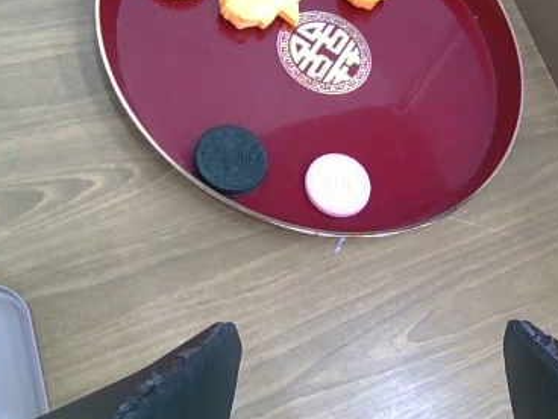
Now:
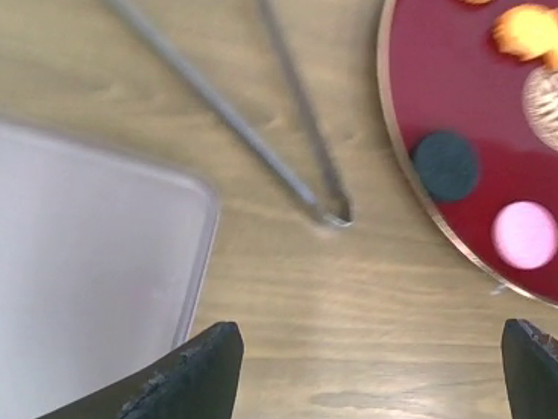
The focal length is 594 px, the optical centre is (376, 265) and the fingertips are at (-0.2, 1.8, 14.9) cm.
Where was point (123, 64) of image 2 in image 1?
out of view
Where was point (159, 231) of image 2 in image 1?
out of view
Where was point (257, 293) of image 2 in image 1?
[107, 363]
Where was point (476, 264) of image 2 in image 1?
[307, 232]
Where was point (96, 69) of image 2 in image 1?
out of view
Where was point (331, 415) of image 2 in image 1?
out of view
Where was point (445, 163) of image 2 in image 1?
[229, 156]
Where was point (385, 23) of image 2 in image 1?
[105, 57]
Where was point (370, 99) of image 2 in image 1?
[131, 132]
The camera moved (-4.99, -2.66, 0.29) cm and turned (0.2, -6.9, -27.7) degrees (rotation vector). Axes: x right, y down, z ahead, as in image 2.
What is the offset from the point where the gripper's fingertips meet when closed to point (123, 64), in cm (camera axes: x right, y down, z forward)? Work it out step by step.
In image 1: out of view, so can't triangulate
Depth ~ 33.2 cm
Right of the camera ~ -14.3 cm
Down from the camera ~ -11.3 cm
From the fingertips = (right, down, depth) - fingertips = (-14.3, -11.3, 33.2) - (-0.2, 1.8, 14.9) = (-14.1, -13.1, 18.3) cm
Between the fingers? no
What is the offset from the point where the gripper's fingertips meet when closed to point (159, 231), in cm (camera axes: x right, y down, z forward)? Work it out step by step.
In image 1: out of view, so can't triangulate
Depth ~ 32.4 cm
Right of the camera = (x - centre x) * depth / focal length = (159 - 376) * 32.4 / 594 = -11.8 cm
Down from the camera = (y - centre y) * depth / focal length = (231 - 265) * 32.4 / 594 = -1.9 cm
From the fingertips = (right, down, depth) - fingertips = (-11.8, -1.9, 32.4) - (-0.2, 1.8, 14.9) = (-11.6, -3.7, 17.5) cm
Between the fingers? no
